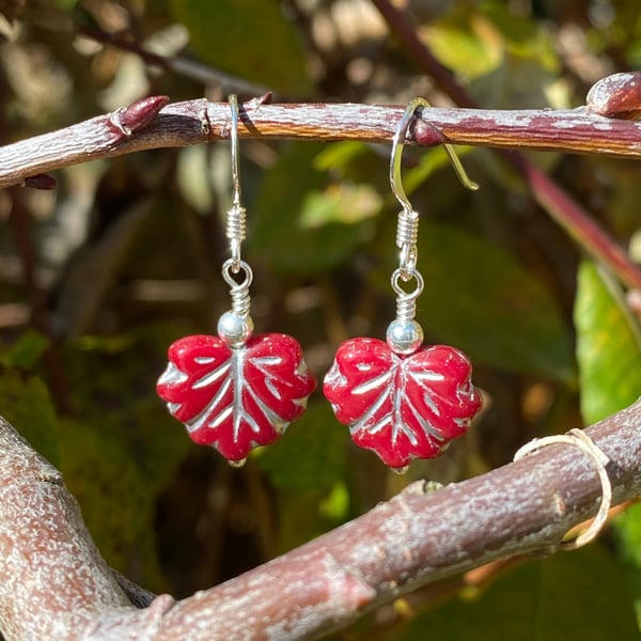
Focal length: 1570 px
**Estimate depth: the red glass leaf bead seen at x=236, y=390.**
13.4 centimetres

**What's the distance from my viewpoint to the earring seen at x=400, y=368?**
13.2 centimetres

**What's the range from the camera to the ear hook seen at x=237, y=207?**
13.2 centimetres

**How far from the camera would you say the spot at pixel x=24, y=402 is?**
13.9 centimetres

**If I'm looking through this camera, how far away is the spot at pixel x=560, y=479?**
10.7 centimetres

